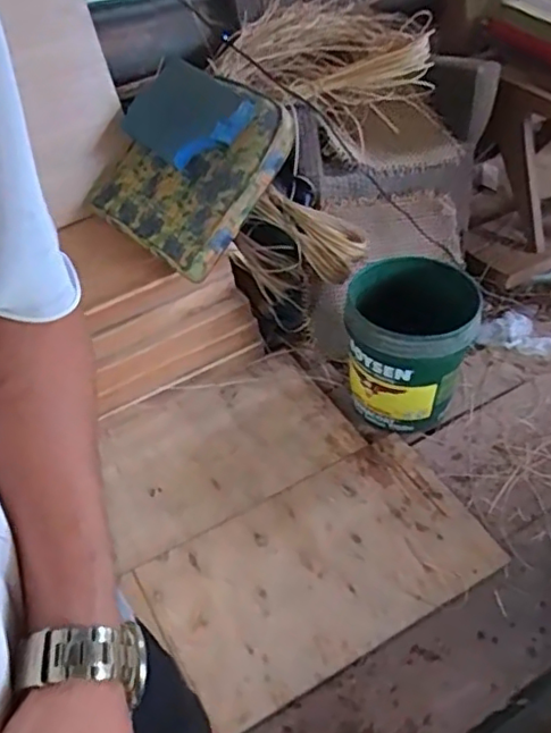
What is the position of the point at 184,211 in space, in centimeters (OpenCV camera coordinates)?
(-20.8, -35.4, 153.1)

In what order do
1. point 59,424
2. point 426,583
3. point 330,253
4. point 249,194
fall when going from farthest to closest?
point 330,253
point 249,194
point 426,583
point 59,424

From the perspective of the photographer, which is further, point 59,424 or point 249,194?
point 249,194

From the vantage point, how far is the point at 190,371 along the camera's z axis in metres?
1.675

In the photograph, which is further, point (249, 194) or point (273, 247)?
point (273, 247)

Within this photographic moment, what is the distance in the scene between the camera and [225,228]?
1458 mm

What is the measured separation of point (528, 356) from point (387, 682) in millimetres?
933

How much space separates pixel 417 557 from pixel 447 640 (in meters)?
0.168

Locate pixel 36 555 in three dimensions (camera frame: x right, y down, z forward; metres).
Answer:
(-0.118, 0.093, 0.327)

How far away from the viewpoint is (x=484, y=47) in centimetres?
207.2

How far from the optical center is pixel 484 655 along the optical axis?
4.021 feet

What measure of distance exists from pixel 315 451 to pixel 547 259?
40.64 inches

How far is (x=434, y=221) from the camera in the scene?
1.824 metres

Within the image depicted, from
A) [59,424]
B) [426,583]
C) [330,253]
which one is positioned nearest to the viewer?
[59,424]

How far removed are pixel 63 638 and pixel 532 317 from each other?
181.9 centimetres

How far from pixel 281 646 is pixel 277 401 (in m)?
0.579

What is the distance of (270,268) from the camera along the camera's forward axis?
171.6 cm

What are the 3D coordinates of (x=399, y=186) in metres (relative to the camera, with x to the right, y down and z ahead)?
(0.320, -0.464, 1.733)

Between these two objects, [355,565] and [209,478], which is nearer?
[355,565]

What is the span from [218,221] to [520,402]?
2.802 ft

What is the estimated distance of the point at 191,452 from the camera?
1623mm

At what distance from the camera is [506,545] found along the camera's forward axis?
1.365m

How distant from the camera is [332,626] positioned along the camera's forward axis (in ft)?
4.094
